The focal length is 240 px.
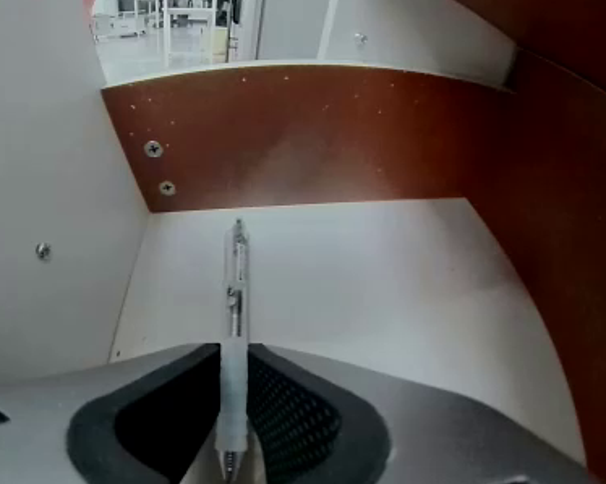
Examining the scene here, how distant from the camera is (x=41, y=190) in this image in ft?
0.184

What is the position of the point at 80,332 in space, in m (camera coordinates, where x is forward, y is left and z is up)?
(0.076, 0.094, -0.043)

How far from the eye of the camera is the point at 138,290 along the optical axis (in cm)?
12.3

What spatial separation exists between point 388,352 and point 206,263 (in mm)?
115

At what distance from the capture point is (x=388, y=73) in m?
0.120

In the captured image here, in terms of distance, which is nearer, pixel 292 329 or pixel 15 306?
pixel 15 306

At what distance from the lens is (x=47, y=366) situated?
0.179ft

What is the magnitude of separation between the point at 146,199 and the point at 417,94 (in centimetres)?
18.9

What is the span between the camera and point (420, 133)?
0.152 m

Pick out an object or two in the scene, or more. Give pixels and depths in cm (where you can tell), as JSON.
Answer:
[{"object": "white drawer floor", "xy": [368, 275], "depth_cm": 15.2}, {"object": "white pen", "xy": [235, 318]}]

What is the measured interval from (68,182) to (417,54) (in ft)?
0.636

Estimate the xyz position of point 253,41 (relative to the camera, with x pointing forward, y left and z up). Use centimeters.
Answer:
(67.2, 12.9, 67.9)

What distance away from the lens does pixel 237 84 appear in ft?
0.357

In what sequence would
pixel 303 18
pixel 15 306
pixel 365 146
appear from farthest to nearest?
pixel 303 18 → pixel 365 146 → pixel 15 306

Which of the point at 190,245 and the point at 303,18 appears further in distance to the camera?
the point at 303,18

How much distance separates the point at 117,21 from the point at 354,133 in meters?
4.067

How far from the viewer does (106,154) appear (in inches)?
3.90

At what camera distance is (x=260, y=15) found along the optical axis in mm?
613
